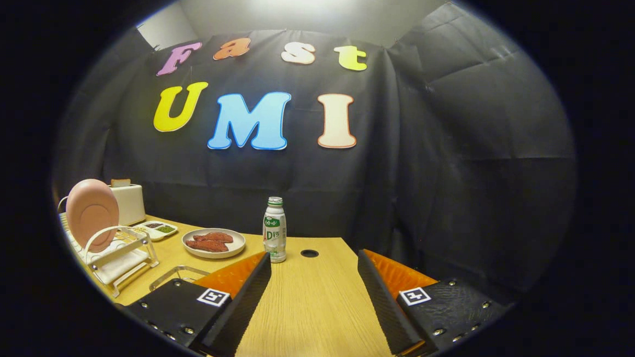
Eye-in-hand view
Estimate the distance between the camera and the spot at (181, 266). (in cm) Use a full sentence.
The distance between the lens and the spot at (181, 266) is 27.5 cm.
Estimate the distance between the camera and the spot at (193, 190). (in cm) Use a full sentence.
The distance between the lens and the spot at (193, 190) is 62.3 cm.
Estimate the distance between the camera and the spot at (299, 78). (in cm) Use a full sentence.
The distance between the lens and the spot at (299, 78) is 72.1 cm.
